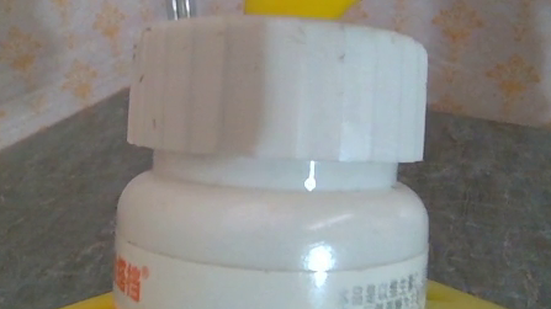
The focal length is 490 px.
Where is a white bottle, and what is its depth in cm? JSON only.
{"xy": [271, 261], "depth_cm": 4.9}
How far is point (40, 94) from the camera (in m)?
0.587
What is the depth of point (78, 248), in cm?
38.4
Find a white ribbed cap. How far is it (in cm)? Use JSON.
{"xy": [258, 86], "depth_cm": 5.1}
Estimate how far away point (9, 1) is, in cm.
53.4
